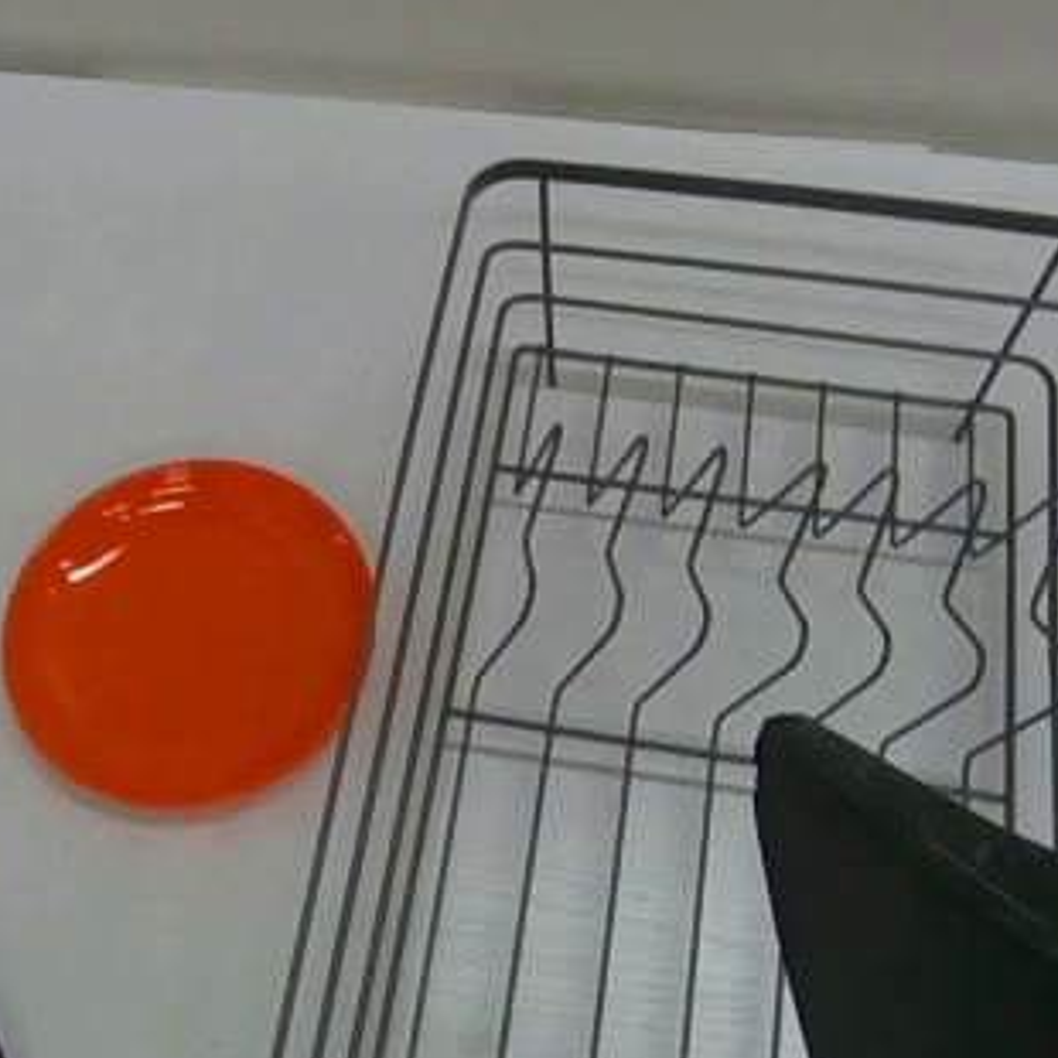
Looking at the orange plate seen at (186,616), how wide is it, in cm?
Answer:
14.5 cm
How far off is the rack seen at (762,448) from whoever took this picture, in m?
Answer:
0.577 m
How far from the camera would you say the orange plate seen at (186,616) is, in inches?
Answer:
21.7 in
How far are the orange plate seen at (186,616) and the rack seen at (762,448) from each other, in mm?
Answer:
254 mm
